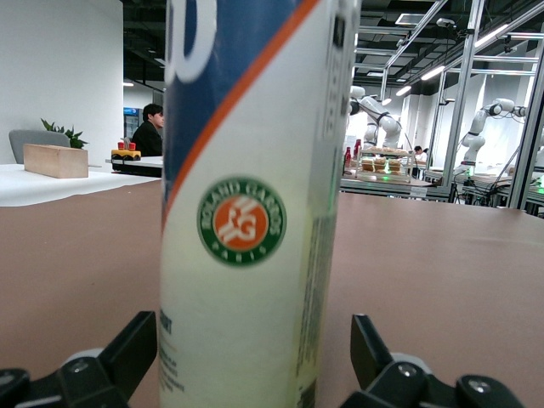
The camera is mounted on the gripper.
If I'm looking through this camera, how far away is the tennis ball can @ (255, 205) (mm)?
About 104 millimeters.
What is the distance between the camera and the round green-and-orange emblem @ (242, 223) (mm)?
About 106 millimeters.
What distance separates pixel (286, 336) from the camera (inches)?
About 4.7 inches.
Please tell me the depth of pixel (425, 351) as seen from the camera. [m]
About 0.251 meters.
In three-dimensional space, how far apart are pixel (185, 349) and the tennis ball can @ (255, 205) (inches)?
About 2.4 inches.
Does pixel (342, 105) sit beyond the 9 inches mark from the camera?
No.
